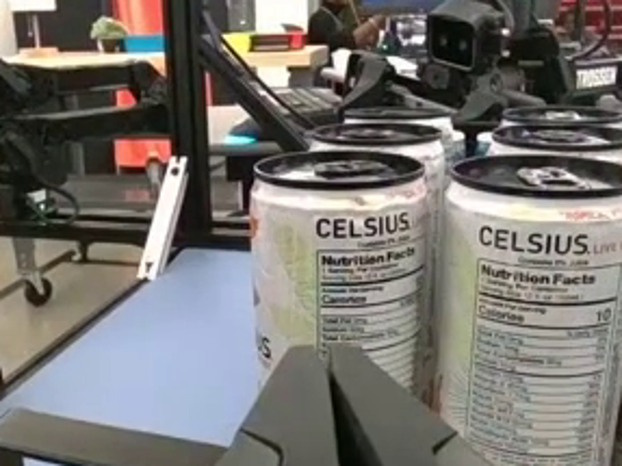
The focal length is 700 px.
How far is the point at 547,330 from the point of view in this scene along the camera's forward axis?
0.215m

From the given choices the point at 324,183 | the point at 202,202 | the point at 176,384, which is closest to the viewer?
the point at 324,183

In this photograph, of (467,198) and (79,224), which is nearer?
(467,198)

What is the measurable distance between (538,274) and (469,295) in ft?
0.073

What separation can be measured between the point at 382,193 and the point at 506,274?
1.73 inches

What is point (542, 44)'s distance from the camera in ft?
2.023

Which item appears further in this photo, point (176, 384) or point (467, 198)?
point (176, 384)

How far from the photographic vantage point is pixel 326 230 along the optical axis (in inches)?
8.20

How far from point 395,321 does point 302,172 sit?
0.056m

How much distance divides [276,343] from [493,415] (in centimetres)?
7.3

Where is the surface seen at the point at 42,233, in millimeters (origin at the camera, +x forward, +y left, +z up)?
(998, 389, 0)

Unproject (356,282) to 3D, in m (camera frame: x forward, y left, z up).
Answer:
(0.214, -0.013, -0.015)

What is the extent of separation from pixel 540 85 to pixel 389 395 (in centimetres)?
58.9

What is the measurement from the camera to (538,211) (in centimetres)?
20.7

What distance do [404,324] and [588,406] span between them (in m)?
0.063

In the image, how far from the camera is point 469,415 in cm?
23.1

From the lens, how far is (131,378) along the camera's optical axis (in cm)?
57.0

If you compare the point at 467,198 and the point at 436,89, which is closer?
the point at 467,198

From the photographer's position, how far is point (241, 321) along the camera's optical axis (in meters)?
0.706

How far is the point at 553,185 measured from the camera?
0.222 metres

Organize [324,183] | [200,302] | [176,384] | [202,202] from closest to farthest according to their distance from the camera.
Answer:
1. [324,183]
2. [176,384]
3. [200,302]
4. [202,202]

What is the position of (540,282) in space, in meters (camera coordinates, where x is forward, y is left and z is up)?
(0.211, -0.067, -0.015)

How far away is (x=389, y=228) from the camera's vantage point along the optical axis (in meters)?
0.213
